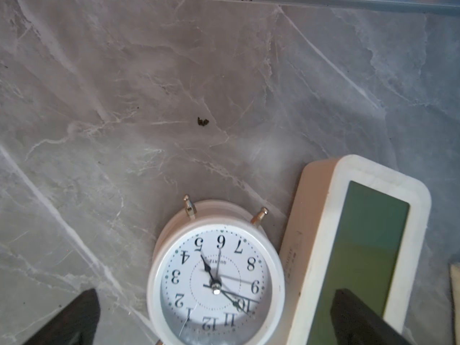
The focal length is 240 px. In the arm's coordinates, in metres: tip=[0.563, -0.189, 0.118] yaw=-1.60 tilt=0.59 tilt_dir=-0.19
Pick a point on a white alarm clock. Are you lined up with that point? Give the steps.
White alarm clock: at (215, 283)
Going straight down, the gripper lands at: (209, 264)
Gap right in the picture ≈ 0.004 m
Gap up in the picture ≈ -0.011 m
Picture right, in the arm's axes = (cos(yaw), sin(yaw)) = (cos(-1.60), sin(-1.60)) = (-0.029, -1.000)
Picture up, in the arm's axes = (-sin(yaw), cos(yaw)) = (1.000, -0.029)
Move = gap right × picture right + gap up × picture up = 0.004 × (-0.029, -1.000) + (-0.011) × (1.000, -0.029) = (-0.011, -0.004) m
Target = tip + move = (0.563, -0.189) + (-0.011, -0.004) = (0.552, -0.193) m
Distance to move = √((-0.011)² + (-0.004)²) = 0.012 m
Lined up (within 0.02 m)? 0.012 < 0.02, so yes
